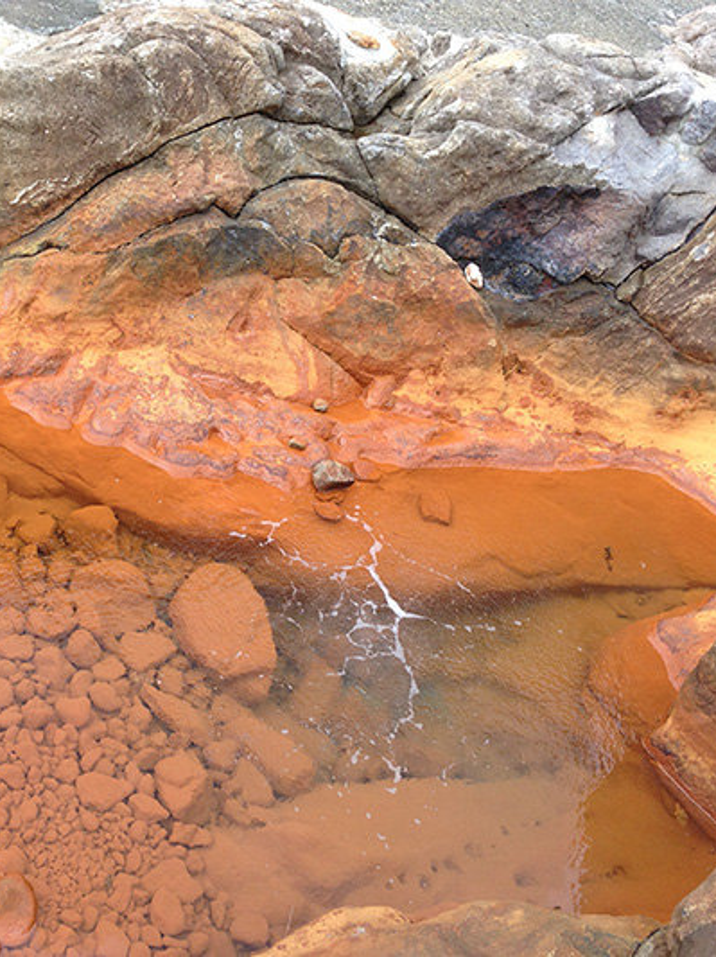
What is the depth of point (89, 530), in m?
4.11
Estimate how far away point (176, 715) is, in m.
3.40
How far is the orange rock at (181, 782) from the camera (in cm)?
313.1
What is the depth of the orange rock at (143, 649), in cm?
360.2
